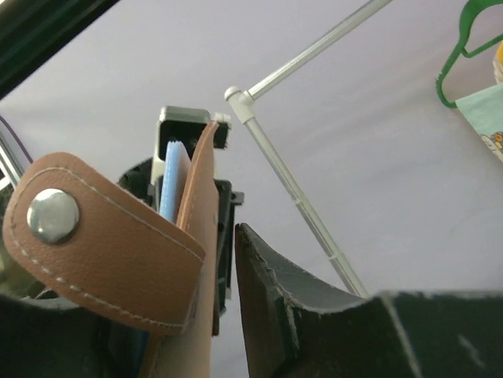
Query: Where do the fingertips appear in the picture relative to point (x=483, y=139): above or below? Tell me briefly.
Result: The fingertips appear below point (x=483, y=139) in the picture.
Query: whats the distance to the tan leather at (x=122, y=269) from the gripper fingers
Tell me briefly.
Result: Close to 8.7 cm.
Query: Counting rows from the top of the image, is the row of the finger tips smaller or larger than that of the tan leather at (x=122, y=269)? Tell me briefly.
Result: The row number is smaller for the finger tips.
